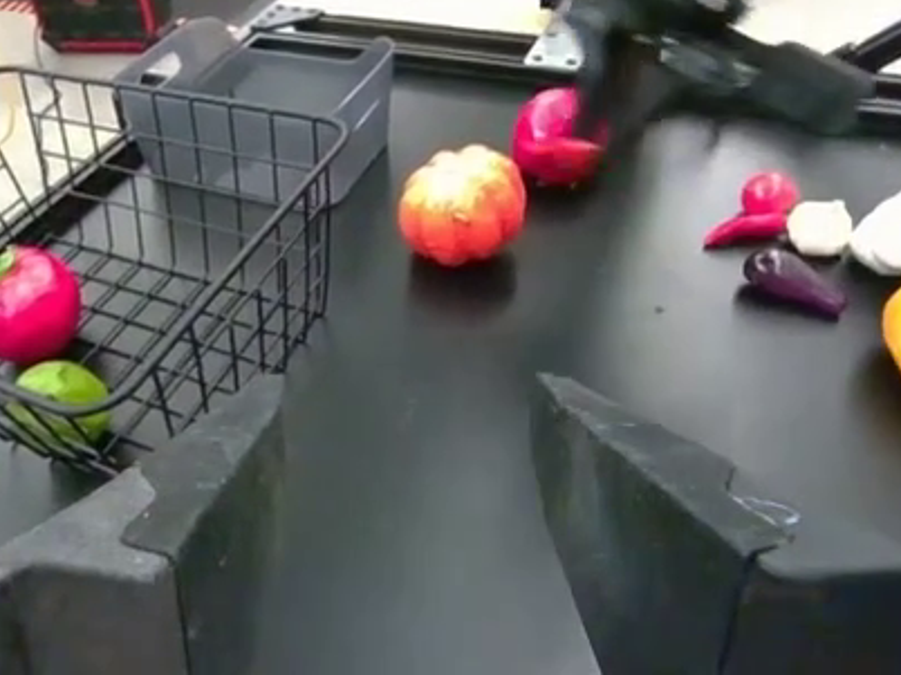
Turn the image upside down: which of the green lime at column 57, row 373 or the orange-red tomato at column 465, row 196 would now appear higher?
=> the green lime
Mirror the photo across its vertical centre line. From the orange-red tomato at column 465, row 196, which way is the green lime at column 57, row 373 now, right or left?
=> right
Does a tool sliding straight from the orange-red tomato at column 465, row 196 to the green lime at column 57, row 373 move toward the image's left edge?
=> yes
